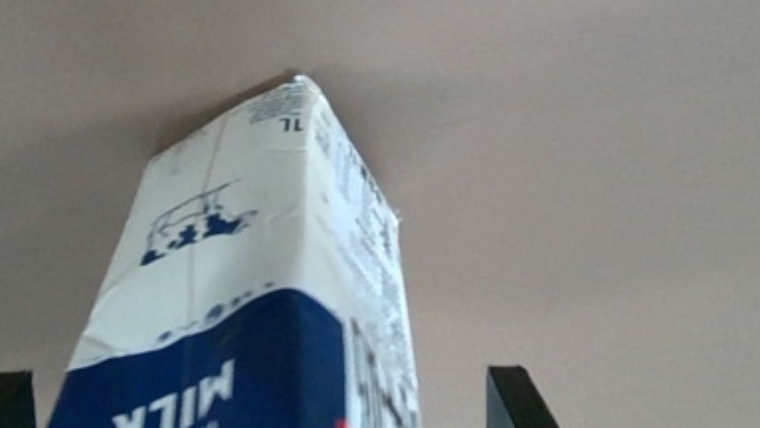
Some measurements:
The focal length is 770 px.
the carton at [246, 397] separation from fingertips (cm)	2.7
